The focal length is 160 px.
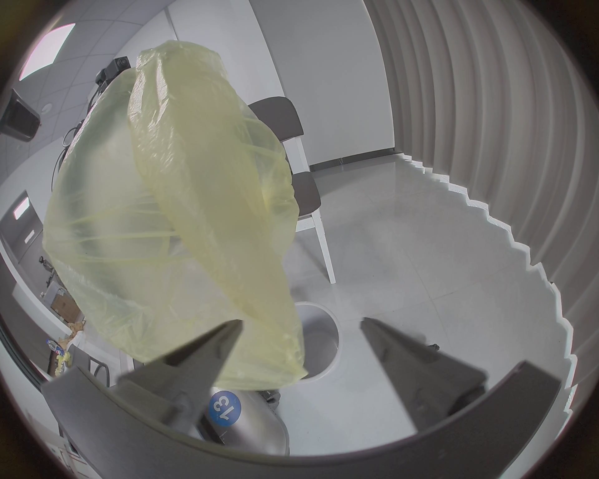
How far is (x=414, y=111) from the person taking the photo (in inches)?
41.85

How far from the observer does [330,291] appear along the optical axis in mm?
733

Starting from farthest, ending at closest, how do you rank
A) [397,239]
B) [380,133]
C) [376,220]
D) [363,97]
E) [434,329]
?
1. [380,133]
2. [363,97]
3. [376,220]
4. [397,239]
5. [434,329]

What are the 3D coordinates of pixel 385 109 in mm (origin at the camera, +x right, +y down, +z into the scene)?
(976, -1480, 1392)

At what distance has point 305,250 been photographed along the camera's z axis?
0.98 m

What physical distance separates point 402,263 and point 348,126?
1644mm

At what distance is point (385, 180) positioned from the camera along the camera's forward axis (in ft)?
4.36

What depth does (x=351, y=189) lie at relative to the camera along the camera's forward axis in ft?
4.50

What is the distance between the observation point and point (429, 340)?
0.44 m

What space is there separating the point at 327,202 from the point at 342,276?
730 millimetres

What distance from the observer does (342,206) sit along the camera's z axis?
1.22m

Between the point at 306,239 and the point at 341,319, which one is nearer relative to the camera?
the point at 341,319

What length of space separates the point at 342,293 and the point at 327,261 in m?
0.18

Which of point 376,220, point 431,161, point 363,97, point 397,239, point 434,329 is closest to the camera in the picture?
point 434,329

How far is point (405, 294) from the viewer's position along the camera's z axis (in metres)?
0.60

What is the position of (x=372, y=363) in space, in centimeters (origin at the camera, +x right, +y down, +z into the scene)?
(25.9, 43.5, 46.0)

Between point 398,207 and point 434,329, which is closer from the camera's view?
point 434,329

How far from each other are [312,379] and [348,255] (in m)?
0.64

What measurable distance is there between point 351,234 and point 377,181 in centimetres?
75.5

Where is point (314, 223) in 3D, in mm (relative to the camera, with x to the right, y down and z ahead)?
(51, -56, 532)

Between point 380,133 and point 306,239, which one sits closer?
point 306,239

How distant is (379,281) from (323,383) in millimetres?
485

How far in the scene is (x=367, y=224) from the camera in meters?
0.99
